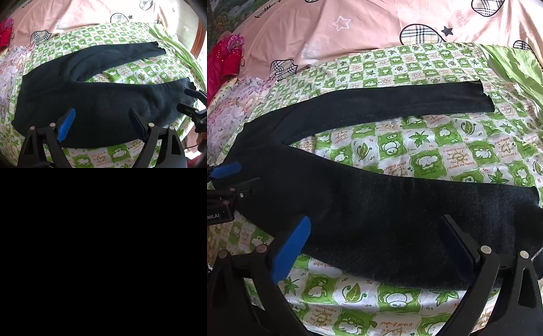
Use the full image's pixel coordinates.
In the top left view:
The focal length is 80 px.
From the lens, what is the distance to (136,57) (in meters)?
0.270

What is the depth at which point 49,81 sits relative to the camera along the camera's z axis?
0.211 meters

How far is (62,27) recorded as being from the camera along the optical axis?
0.325 m

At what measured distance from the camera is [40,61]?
0.279m

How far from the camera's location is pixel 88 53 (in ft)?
0.896

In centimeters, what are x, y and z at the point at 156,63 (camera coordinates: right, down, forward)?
(21.1, -9.1, 24.9)

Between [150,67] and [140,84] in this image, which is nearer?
[140,84]

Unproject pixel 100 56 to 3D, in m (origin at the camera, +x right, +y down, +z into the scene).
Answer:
(-0.006, -0.105, 0.266)

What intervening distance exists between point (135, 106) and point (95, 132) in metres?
0.107

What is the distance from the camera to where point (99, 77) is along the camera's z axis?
0.762ft

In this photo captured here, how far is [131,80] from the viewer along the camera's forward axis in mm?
222

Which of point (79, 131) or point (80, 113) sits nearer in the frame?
point (79, 131)

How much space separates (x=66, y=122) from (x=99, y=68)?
0.194 m

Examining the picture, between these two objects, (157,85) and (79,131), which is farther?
(157,85)

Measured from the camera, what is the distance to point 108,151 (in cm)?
12.1

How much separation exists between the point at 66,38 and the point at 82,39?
0.330 ft

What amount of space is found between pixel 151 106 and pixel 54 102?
9.53 inches
